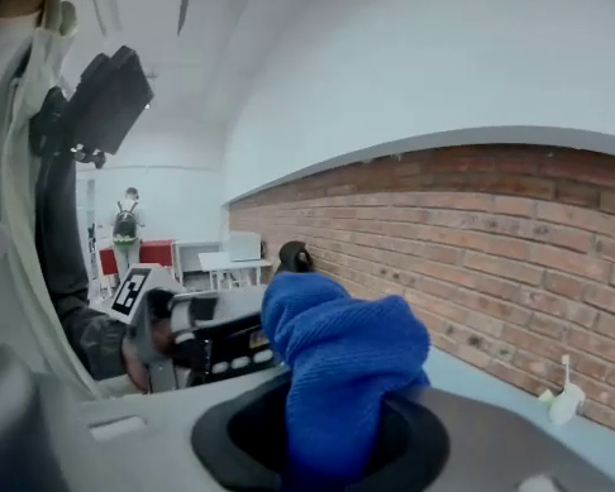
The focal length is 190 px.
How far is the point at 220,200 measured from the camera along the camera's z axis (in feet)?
11.346

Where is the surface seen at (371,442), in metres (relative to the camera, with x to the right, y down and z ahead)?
(0.026, 0.084, 0.054)

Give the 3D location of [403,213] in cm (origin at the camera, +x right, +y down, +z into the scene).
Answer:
(35.8, -13.2, 67.7)

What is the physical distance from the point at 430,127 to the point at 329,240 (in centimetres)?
72.2

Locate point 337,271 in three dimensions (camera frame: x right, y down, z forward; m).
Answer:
(0.157, 0.133, 0.999)

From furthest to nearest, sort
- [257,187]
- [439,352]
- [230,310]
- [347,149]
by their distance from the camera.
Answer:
1. [257,187]
2. [347,149]
3. [439,352]
4. [230,310]

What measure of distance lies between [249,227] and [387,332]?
8.040 feet

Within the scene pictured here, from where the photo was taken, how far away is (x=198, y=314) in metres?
0.147

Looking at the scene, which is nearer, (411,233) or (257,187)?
(411,233)

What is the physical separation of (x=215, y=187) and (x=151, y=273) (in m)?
3.792

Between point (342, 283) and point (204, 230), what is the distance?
3247 millimetres

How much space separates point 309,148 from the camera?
96.8cm

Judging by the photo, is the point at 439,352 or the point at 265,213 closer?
the point at 439,352

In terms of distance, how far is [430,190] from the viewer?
22.88 inches

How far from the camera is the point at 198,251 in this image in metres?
3.203

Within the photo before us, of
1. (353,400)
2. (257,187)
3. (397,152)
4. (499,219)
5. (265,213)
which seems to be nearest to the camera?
(353,400)

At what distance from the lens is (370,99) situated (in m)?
0.622

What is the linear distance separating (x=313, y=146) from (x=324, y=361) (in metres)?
1.035

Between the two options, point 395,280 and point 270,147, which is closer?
point 395,280

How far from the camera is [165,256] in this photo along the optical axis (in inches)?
111.95

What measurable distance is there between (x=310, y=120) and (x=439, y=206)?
0.788m

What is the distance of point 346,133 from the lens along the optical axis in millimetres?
738

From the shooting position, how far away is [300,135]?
3.423ft
